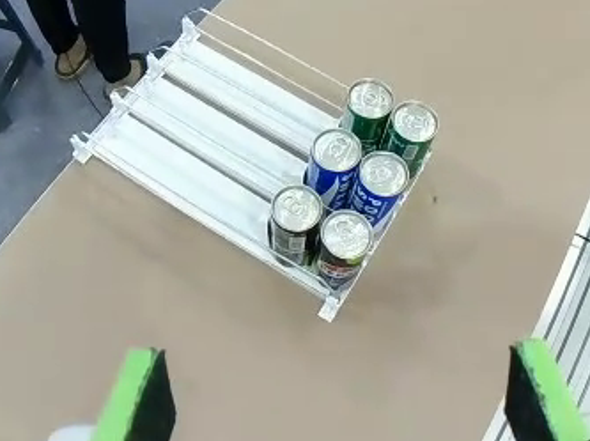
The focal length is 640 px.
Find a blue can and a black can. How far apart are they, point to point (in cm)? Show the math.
Blue can: pixel (335, 151), depth ≈ 64.7 cm
Black can: pixel (296, 206), depth ≈ 63.4 cm
Gap in the image plane ≈ 6.7 cm
Depth gap = 64.7 − 63.4 = 1.3 cm
Total distance = √(gap in the image plane² + depth gap²) = √(6.7² + 1.3²) = 6.8 cm
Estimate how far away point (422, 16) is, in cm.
93.8
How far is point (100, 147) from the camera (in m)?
0.763
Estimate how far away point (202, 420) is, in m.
0.634
